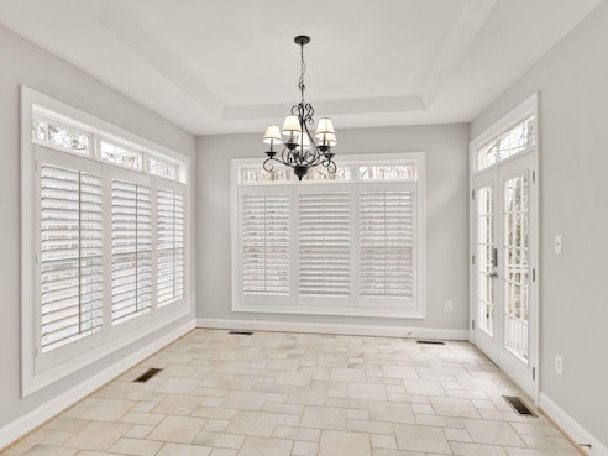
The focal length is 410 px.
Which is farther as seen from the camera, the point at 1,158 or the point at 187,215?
the point at 187,215

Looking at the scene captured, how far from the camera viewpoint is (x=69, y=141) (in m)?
3.18

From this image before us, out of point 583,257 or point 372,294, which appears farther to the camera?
point 372,294

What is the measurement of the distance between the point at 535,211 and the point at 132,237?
3.53 m

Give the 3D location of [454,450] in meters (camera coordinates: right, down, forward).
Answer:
(0.91, 1.36, 2.54)

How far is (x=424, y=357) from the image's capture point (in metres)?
4.33

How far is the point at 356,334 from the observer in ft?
17.1

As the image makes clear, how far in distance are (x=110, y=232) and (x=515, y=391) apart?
371 cm

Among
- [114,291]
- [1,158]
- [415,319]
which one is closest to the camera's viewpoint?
[1,158]

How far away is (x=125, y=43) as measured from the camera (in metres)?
2.87

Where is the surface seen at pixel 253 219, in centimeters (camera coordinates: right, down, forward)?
(-67, -11, 544)

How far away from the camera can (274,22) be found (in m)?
2.88

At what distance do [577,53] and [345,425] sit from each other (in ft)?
9.35

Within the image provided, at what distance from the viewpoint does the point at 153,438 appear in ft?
8.74

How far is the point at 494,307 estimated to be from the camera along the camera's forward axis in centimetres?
418

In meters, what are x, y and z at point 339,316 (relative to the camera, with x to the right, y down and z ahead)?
(0.45, 1.13, 5.27)

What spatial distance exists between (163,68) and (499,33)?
2.54 meters

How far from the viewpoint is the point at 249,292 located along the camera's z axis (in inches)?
215

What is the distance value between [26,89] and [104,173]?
955mm

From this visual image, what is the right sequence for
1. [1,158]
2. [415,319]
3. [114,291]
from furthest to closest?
1. [415,319]
2. [114,291]
3. [1,158]

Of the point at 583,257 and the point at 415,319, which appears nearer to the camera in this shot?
the point at 583,257

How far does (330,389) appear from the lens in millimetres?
3473

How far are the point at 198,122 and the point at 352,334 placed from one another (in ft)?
10.5
